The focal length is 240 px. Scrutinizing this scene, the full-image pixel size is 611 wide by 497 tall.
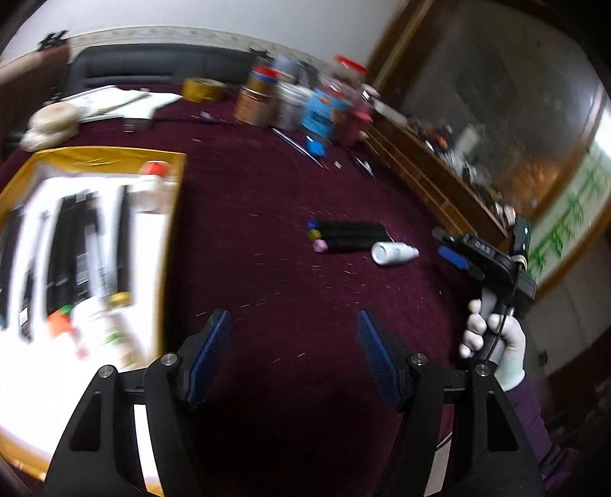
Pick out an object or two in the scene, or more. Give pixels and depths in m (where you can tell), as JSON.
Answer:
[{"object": "tape roll", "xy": [202, 89], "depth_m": 0.450}, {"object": "small white bottle", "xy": [393, 253], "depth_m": 0.302}, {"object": "blue-labelled container", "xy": [321, 111], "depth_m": 0.465}, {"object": "white pill bottle", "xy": [103, 333], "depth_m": 0.123}, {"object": "red-capped bottle", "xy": [153, 184], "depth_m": 0.197}, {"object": "yellow-rimmed white tray", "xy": [174, 214]}]

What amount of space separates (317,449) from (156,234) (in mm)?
234

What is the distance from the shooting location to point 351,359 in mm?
199

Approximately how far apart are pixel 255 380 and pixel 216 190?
22.2 cm

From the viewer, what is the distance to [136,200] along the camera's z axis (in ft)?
0.630

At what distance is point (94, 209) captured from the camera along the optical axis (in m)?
0.177

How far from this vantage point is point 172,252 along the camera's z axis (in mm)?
197

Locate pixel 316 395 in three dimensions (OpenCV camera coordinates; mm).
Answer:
(19, 117, 165)

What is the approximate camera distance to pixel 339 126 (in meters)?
0.501

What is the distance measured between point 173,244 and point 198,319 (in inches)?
3.08

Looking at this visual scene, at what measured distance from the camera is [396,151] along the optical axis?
110.4 centimetres

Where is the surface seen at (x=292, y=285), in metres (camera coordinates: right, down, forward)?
(-0.001, 0.033, 0.231)

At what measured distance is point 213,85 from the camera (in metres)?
0.463

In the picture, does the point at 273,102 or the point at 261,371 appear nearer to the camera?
the point at 261,371

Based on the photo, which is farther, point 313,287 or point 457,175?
point 457,175

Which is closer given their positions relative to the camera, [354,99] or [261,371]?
[261,371]

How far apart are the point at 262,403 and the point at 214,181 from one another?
0.262m

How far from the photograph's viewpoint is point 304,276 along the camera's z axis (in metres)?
0.244
